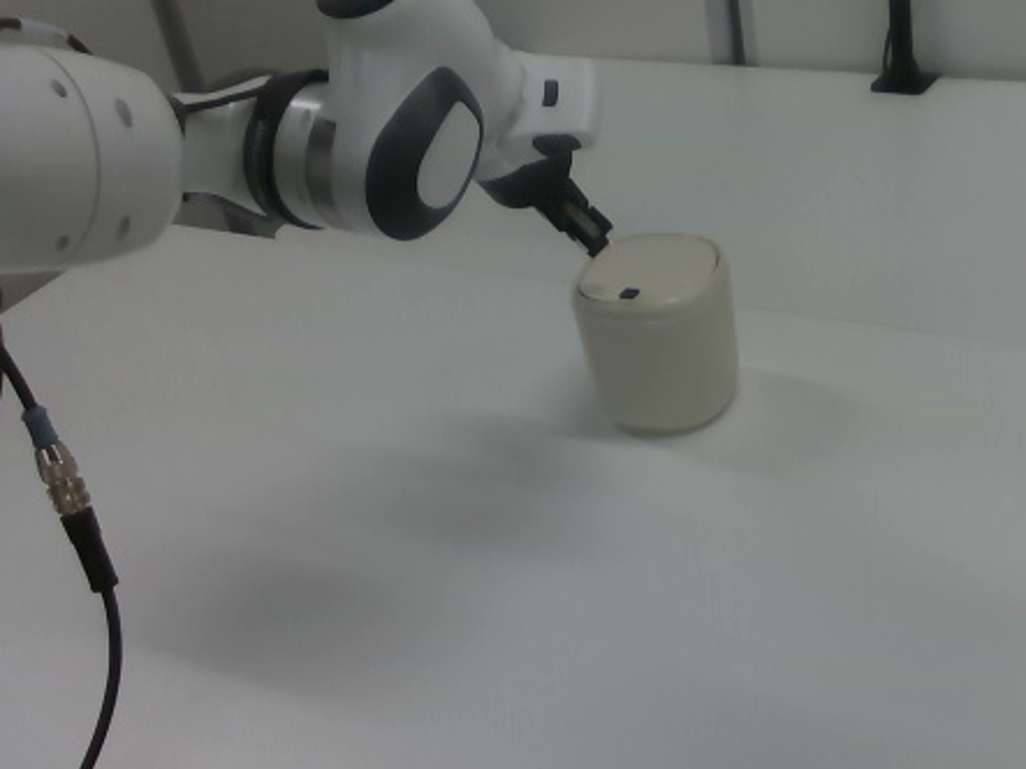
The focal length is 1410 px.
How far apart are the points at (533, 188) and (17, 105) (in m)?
0.445
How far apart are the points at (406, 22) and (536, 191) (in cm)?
20.3
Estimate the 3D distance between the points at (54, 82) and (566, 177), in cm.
44.5
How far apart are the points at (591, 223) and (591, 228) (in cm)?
0.4
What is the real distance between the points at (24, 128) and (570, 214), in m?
0.487
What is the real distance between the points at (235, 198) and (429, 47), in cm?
16.6
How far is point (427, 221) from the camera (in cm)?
90.4
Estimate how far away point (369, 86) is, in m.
0.865
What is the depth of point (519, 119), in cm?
97.1
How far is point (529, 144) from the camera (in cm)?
98.0
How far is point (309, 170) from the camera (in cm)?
88.1
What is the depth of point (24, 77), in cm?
64.4
